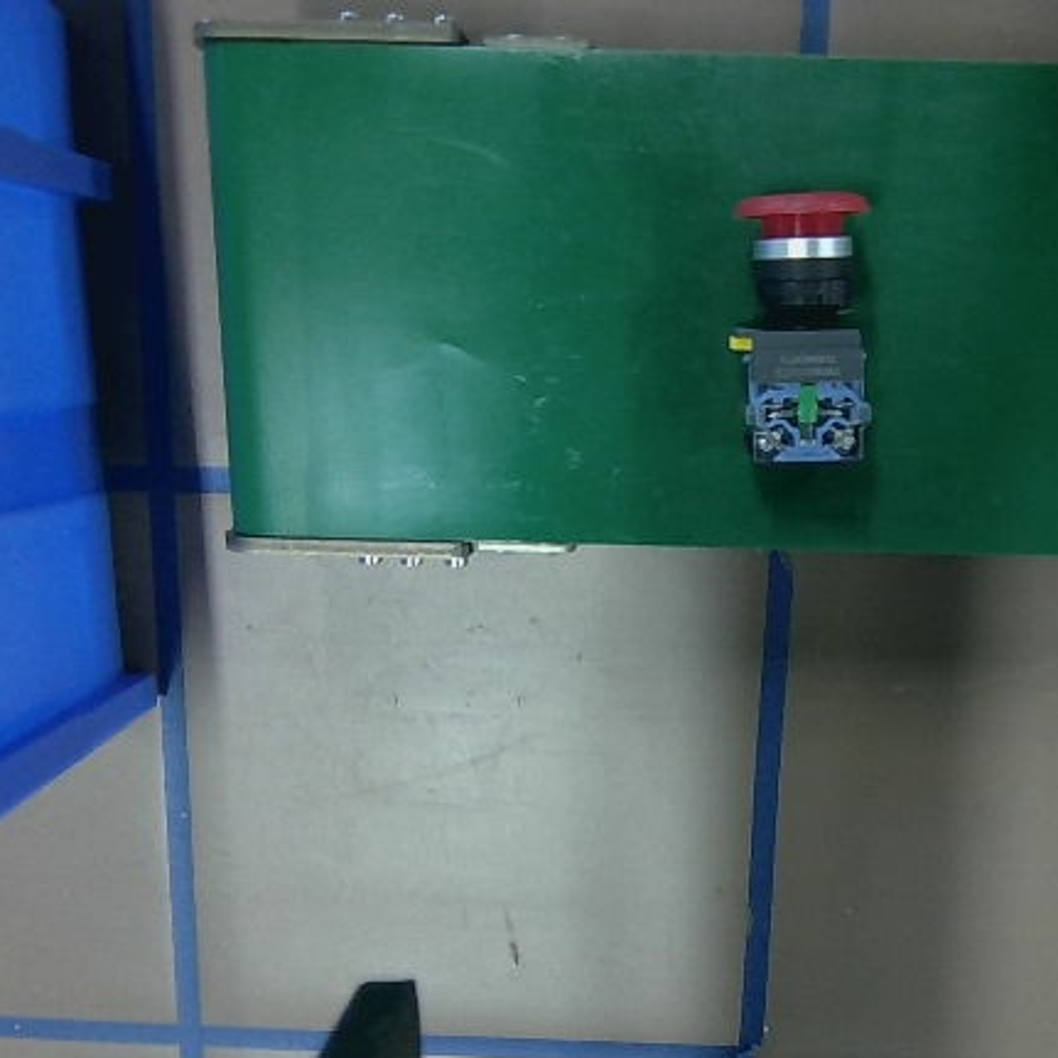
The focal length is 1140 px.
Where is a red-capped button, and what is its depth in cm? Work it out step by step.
Pixel: (789, 214)
Endpoints: (737, 214), (850, 214)
Size in pixels = 850 - 737 = 113 px
Real size ≈ 3.4 cm
Distance from the camera = focal length · real size / size in pixels = 1140 · 3.4 / 113 = 34.3 cm
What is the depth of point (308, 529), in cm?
37.1
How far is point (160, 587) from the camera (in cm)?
44.7
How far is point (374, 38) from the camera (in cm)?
33.8
